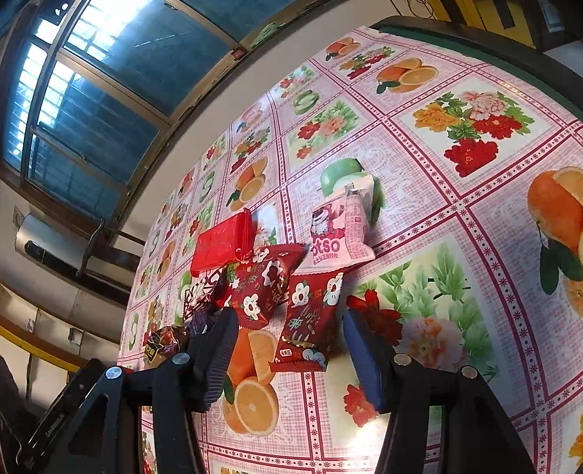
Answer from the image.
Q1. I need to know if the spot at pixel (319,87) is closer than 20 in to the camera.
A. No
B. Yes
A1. B

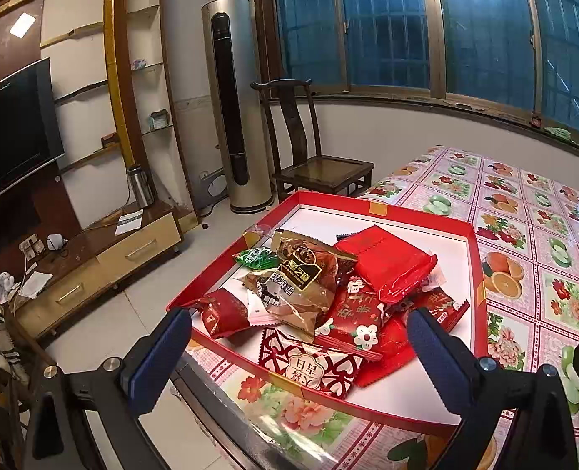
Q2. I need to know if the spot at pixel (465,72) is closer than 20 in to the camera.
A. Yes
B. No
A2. B

